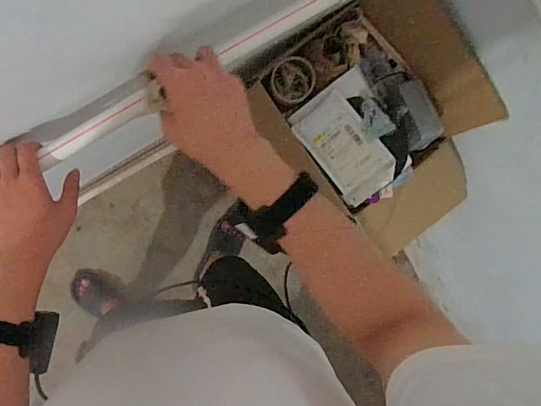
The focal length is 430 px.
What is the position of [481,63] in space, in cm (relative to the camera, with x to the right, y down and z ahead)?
(36.7, -24.3, 88.2)

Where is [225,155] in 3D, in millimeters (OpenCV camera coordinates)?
(-48, -46, 434)

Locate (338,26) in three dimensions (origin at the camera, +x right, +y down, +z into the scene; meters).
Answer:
(0.123, -0.345, 0.930)

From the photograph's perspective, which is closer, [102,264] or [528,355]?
[528,355]

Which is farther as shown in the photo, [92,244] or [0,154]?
[92,244]

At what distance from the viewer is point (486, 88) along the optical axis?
35.53 inches

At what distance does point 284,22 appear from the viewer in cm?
56.9

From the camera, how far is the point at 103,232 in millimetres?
1359

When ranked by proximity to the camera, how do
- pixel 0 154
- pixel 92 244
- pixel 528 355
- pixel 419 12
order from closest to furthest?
pixel 0 154
pixel 419 12
pixel 528 355
pixel 92 244

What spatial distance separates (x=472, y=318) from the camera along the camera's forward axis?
1270mm

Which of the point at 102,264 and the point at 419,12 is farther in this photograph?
the point at 102,264

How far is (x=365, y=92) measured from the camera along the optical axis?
0.908 metres

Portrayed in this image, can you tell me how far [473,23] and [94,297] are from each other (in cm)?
122.1

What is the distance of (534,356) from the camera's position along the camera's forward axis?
3.612 feet

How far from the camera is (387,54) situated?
3.159 feet

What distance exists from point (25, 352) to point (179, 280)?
1041 mm

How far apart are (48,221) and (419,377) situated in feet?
1.297

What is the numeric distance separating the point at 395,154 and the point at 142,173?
2.680ft

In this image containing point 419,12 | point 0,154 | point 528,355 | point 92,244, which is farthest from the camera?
point 92,244

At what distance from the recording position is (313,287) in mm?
904

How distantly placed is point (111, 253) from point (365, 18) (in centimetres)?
99.1

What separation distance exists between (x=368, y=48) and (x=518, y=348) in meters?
0.811

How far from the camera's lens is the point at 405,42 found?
93.7cm
